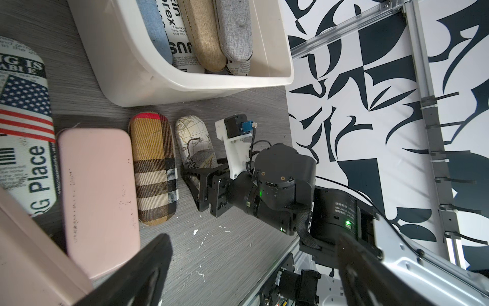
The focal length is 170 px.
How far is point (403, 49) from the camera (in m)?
0.590
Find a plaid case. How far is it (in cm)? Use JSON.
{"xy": [150, 129], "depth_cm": 24.7}
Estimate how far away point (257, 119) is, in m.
0.560
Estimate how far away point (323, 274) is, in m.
0.440
